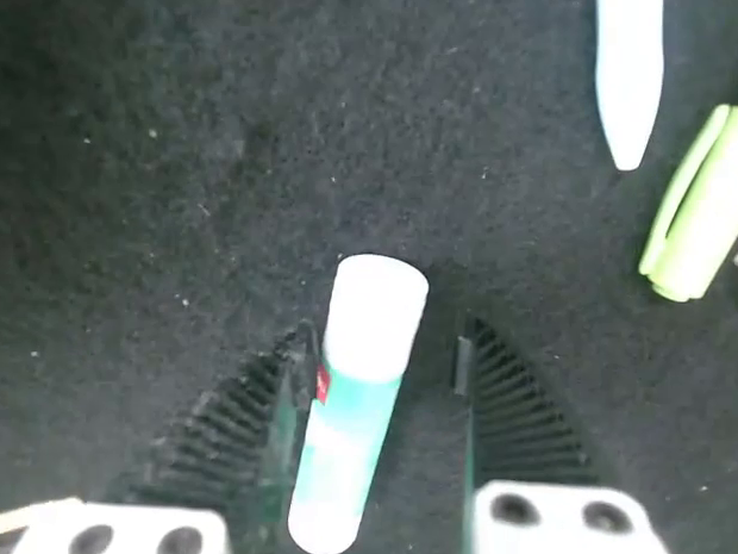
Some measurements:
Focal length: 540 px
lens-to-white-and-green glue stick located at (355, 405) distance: 122mm
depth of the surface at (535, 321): 135mm
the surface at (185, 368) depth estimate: 142mm
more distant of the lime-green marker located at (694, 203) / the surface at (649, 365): the surface at (649, 365)
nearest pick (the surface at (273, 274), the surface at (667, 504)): the surface at (273, 274)
